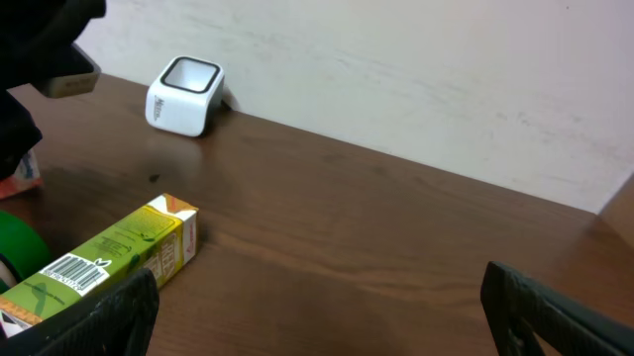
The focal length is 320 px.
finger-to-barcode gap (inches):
7
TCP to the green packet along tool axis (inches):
5
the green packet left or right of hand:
left
